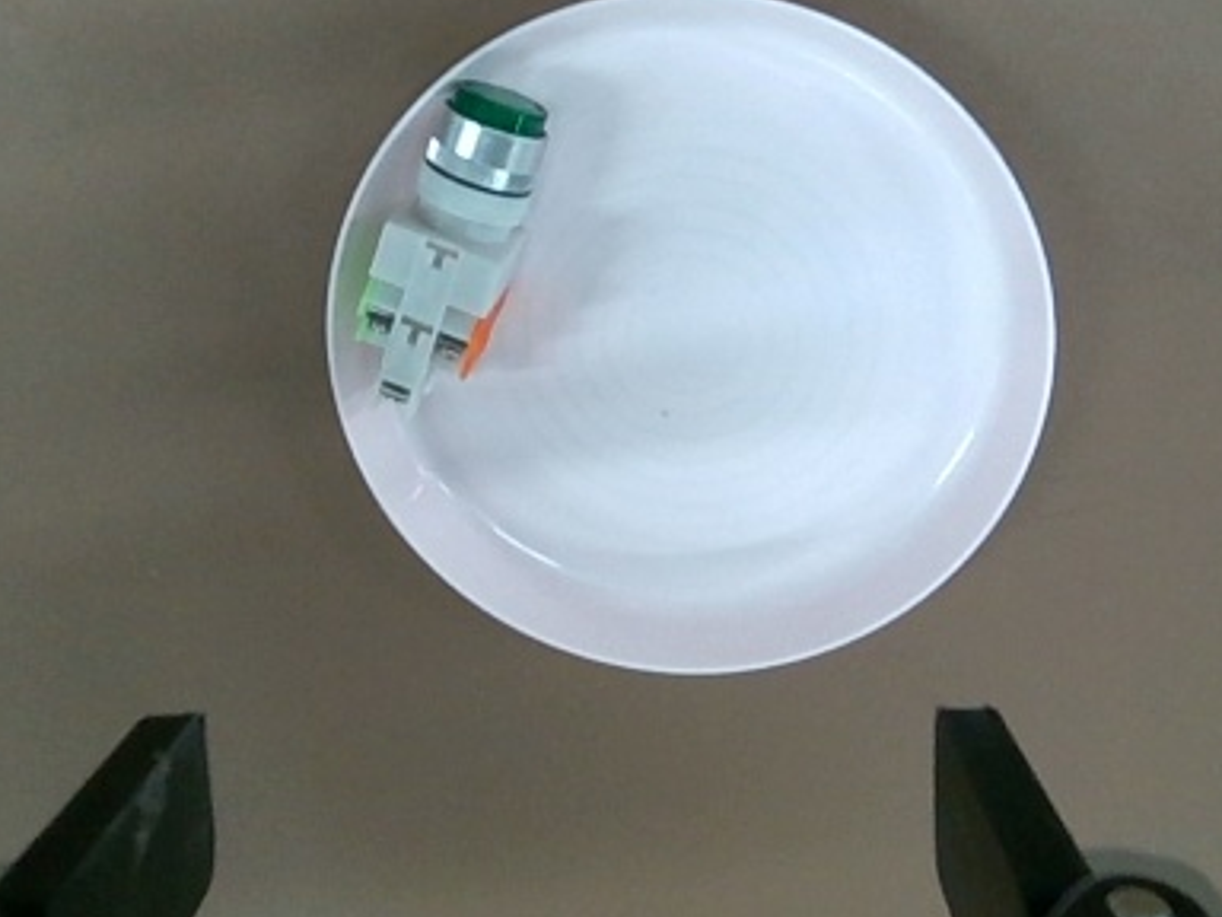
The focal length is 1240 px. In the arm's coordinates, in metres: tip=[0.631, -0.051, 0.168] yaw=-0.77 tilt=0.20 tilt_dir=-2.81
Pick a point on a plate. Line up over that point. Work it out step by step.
Plate: pixel (774, 409)
Where the gripper would land: (662, 325)
Error right in the picture ≈ 0.029 m
Error up in the picture ≈ -0.023 m
Picture right, in the arm's axes = (cos(yaw), sin(yaw)) = (cos(-0.77), sin(-0.77)) = (0.718, -0.696)
Picture up, in the arm's axes = (-sin(yaw), cos(yaw)) = (0.696, 0.718)
Move = error right · picture right + error up · picture up = 0.029 · (0.718, -0.696) + (-0.023) · (0.696, 0.718) = (0.005, -0.037) m
New position = tip + move = (0.631, -0.051) + (0.005, -0.037) = (0.636, -0.088) m
Length of the move = √(0.005² + (-0.037)²) = 0.037 m
Lined up to begin with (within 0.02 m)? 0.037 ≥ 0.02, so no
